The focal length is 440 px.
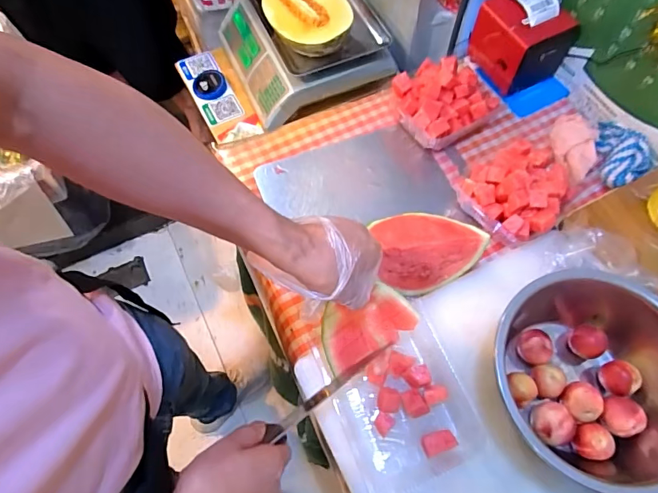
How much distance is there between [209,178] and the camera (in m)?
0.345

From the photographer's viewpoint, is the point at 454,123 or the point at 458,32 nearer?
the point at 454,123

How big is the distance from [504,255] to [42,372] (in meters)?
0.578

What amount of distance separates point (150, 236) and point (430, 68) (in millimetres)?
1248

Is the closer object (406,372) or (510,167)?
(406,372)

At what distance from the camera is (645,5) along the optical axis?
0.651 meters

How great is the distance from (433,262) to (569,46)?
1.618 feet

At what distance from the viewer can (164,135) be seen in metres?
0.329

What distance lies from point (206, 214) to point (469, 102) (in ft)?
1.731

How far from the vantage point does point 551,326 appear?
59.0 cm

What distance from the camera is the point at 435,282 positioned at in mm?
619

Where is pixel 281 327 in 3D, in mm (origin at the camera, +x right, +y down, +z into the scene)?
(-68, 116, 631)

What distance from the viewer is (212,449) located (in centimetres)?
34.5

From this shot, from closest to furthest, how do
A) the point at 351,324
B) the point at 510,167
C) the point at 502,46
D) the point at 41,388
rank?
the point at 41,388
the point at 351,324
the point at 510,167
the point at 502,46

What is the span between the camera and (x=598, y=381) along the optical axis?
0.571 m

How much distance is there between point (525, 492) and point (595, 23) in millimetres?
718

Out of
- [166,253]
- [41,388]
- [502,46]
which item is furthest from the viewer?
[166,253]

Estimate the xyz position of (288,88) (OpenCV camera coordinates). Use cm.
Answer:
(-8.5, -33.4, 92.6)

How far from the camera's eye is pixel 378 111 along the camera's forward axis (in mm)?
798

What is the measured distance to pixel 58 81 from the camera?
0.284 m

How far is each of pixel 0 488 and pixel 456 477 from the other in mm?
451

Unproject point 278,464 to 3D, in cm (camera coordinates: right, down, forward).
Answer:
(-4.2, 17.9, 36.1)

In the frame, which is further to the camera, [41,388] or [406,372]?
[406,372]
